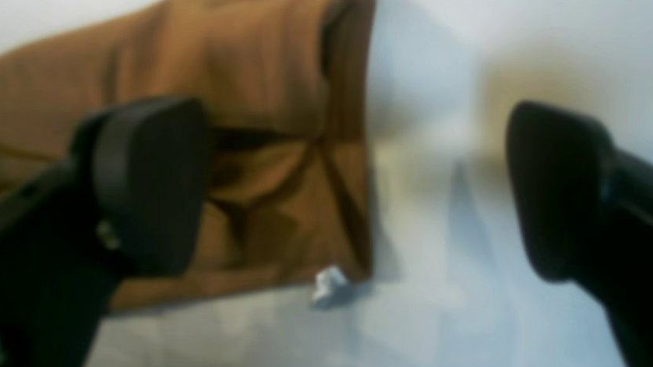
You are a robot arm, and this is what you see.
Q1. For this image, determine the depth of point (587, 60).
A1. 13.7 centimeters

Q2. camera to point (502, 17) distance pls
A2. 14.0 centimeters

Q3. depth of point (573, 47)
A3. 13.7 centimeters

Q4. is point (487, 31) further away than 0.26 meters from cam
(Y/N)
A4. N

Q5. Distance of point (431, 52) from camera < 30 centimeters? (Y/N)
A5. Y

